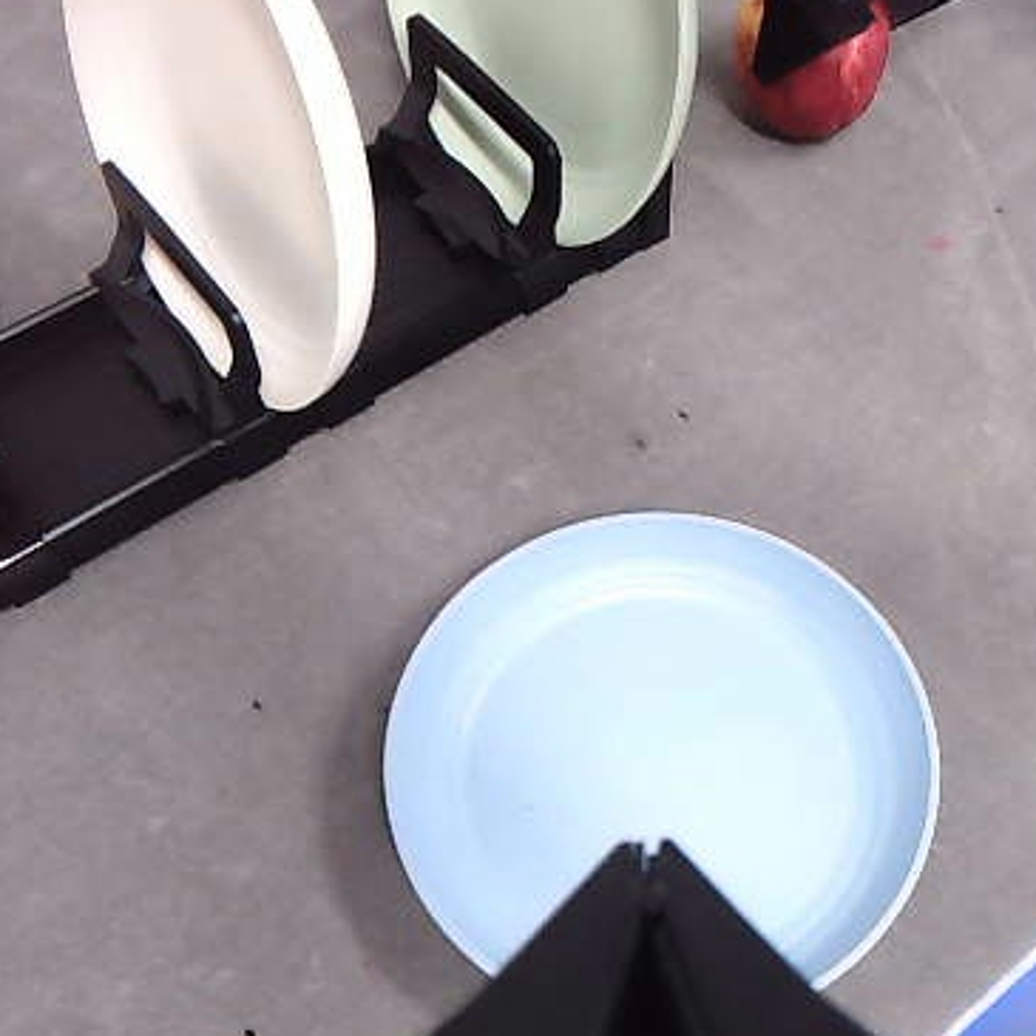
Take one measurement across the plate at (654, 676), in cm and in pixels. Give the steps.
Actual size ≈ 20.0 cm
Opposite edges: (388, 733), (935, 757)
Size in the image = sqrt((935 - 388)^2 + (757 - 733)^2) = 548 px
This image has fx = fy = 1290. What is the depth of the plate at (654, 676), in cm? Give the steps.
Distance = focal length * actual size / size in the image = 1290 * 20.0 / 548 = 47.1 cm
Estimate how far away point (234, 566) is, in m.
0.520
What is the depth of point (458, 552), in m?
0.526
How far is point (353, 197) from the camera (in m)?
0.425
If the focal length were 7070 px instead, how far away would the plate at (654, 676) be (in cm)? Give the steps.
Distance = focal length * actual size / size in the image = 7070 * 20.0 / 548 = 258.0 cm
